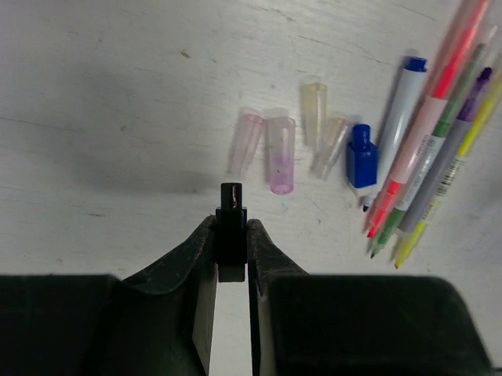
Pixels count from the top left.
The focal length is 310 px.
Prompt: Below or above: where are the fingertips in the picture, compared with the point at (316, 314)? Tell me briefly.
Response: The fingertips appear above the point at (316, 314) in the picture.

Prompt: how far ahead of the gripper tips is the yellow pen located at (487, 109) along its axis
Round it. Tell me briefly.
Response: Close to 0.05 metres.

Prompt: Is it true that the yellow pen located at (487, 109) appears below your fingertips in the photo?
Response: No.

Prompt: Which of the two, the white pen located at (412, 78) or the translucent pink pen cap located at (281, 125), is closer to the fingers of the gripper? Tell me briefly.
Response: closer: the translucent pink pen cap

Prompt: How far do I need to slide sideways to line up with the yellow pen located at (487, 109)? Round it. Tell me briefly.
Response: 0.13 metres to the right, more or less.

